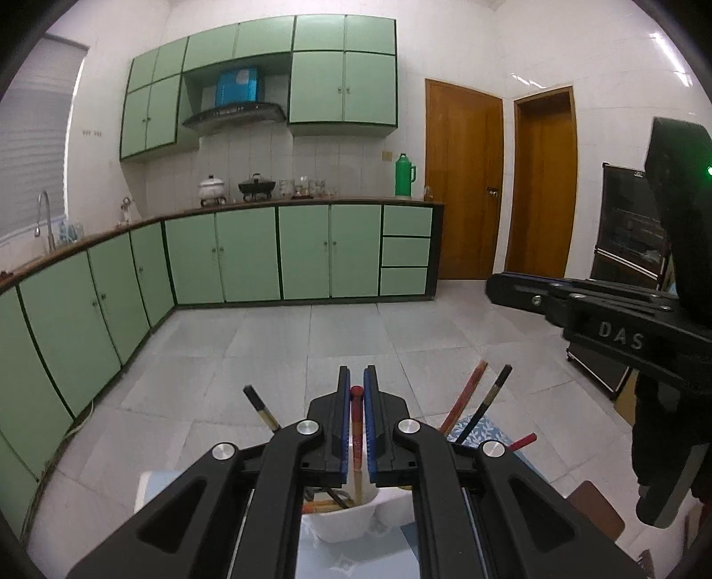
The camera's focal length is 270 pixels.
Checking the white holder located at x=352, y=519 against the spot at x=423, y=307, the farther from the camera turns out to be the spot at x=423, y=307.
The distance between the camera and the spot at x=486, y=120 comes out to two hundred five centimetres.
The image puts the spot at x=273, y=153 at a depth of two hundred three centimetres.
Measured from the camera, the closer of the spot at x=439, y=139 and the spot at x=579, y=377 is the spot at x=579, y=377.
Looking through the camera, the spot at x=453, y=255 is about two hundred sixty-one centimetres away.
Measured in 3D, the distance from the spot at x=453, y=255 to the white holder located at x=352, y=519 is two hundred seventy centimetres.
